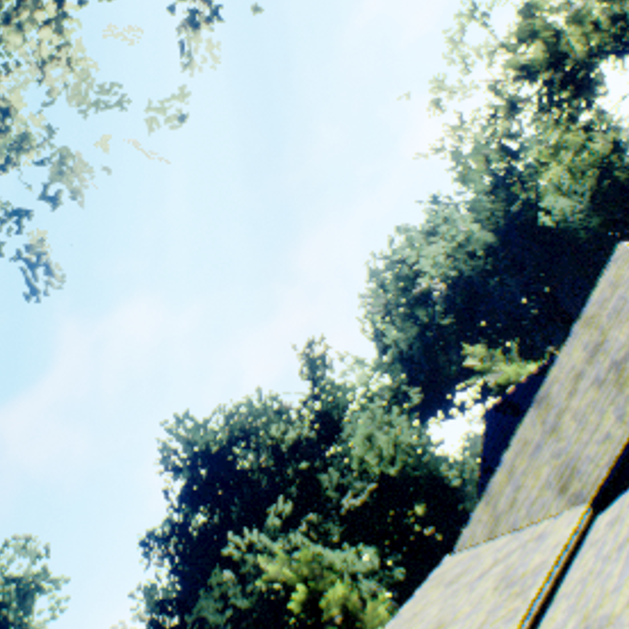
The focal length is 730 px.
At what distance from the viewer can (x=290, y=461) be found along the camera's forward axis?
6021 centimetres

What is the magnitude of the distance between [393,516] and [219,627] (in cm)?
1651

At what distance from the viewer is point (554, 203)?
8612 centimetres

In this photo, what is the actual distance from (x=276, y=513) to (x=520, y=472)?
36.1m

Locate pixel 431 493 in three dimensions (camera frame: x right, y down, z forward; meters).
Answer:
(7.13, 11.80, 55.14)

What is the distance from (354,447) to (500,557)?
36207 millimetres

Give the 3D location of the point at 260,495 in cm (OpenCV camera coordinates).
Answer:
(-427, 1206, 5224)

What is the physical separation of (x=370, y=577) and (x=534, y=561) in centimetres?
3440

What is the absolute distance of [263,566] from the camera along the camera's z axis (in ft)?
143

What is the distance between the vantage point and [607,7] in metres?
42.8

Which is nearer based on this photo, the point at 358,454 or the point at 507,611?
the point at 507,611

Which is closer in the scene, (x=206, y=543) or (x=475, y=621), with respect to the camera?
(x=475, y=621)

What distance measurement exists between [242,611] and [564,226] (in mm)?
56870

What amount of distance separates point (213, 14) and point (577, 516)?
1328cm

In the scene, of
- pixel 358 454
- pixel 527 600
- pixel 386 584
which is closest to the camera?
pixel 527 600

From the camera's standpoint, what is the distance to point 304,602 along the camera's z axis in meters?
40.6

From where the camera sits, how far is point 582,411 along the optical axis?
1911 cm

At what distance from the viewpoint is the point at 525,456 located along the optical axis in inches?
854

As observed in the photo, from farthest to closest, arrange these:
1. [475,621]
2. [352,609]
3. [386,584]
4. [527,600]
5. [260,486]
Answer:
1. [260,486]
2. [386,584]
3. [352,609]
4. [475,621]
5. [527,600]

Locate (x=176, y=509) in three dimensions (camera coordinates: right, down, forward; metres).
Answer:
(-10.56, 13.96, 54.53)

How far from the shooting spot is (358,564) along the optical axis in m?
46.1

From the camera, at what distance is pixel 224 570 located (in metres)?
48.4
